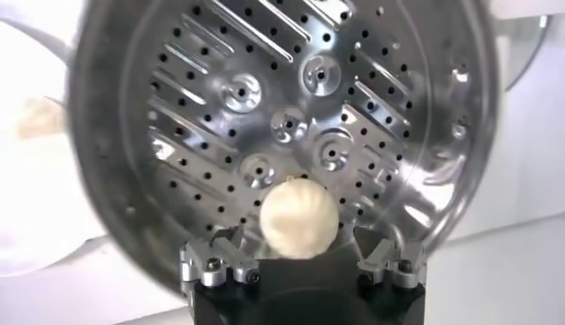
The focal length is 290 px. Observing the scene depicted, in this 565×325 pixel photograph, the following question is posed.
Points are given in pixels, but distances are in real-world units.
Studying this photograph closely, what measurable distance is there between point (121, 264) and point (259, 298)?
382 mm

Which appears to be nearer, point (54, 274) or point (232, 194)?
point (232, 194)

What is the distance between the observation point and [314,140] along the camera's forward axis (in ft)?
0.896

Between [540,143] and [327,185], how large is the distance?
0.475 meters

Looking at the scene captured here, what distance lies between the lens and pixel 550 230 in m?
0.507

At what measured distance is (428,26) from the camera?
24.0 centimetres

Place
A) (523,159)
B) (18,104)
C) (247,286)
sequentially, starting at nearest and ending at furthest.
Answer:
1. (247,286)
2. (18,104)
3. (523,159)

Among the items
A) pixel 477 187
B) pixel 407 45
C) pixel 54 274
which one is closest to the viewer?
pixel 477 187

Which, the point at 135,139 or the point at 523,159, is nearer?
the point at 135,139

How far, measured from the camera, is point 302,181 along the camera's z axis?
0.259 metres

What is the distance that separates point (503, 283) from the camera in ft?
1.336

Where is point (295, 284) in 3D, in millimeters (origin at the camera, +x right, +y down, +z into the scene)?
(4, 57, 136)

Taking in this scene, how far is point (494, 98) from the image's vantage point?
0.214 meters

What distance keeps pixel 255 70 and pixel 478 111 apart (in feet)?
0.601

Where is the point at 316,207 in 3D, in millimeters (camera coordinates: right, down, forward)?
(26, 37, 243)

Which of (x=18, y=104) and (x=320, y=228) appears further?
(x=18, y=104)

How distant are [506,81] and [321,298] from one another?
0.517 metres

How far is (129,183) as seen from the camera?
23.2cm

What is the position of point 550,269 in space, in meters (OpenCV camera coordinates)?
(0.387, 0.155, 0.420)

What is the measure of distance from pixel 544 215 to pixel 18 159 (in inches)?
33.89

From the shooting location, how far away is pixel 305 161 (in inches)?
10.91

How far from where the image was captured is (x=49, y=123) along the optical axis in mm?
348

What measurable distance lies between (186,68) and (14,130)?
271mm
